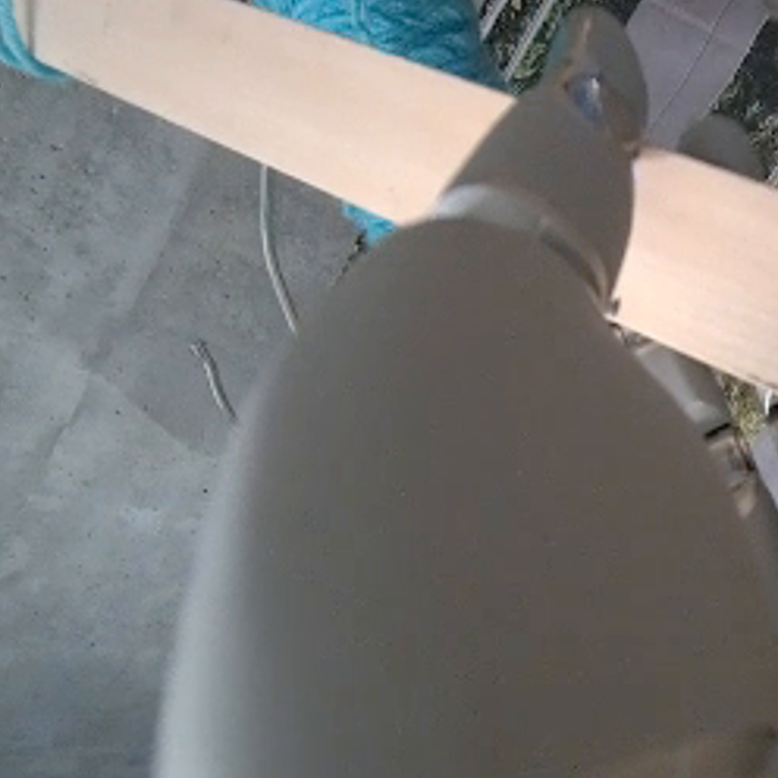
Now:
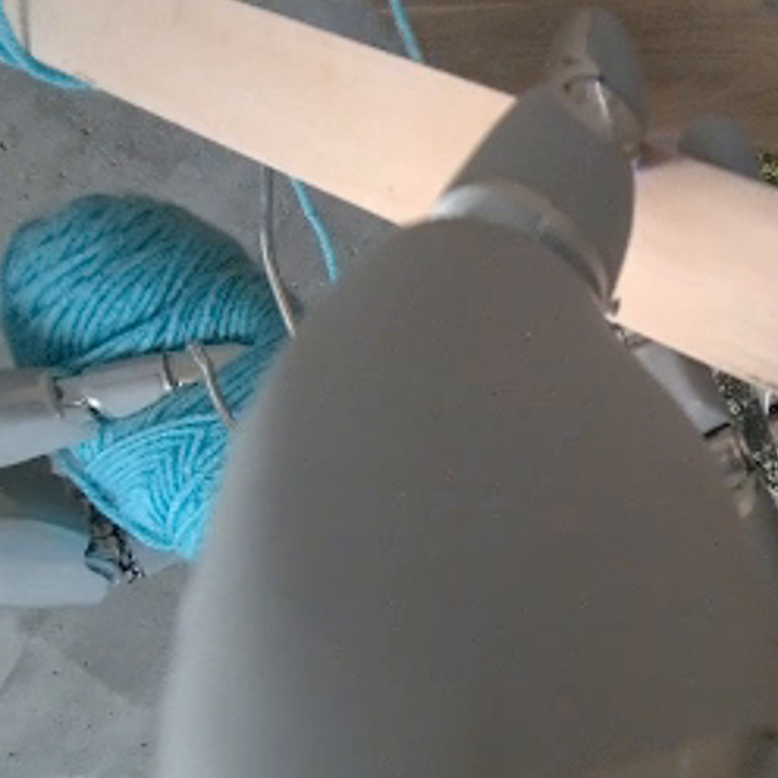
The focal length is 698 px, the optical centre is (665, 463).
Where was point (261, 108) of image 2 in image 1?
moved
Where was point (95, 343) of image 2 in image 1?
hidden
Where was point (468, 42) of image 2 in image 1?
out of view
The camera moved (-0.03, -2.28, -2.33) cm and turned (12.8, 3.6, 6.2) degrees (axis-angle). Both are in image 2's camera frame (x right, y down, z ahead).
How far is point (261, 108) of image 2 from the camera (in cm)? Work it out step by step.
Match in image 1: it moved, so can't triangulate
Estimated depth: about 16.5 cm
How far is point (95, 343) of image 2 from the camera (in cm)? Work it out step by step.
Match in image 1: hidden, so can't triangulate
Estimated depth: about 28.5 cm
